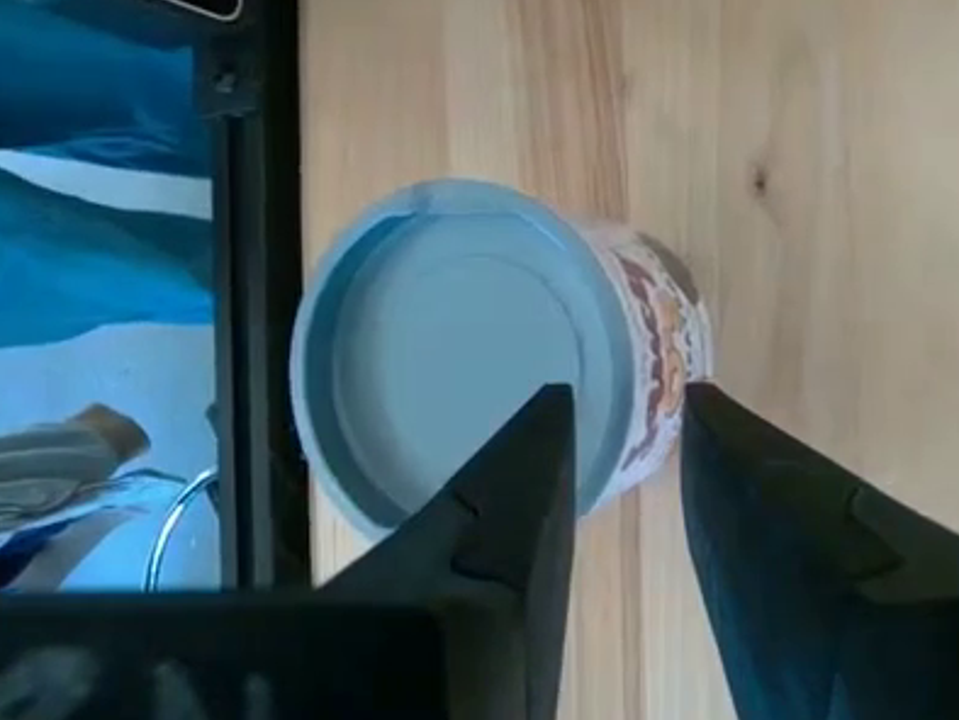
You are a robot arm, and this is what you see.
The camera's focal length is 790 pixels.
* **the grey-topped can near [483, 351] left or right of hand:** Left
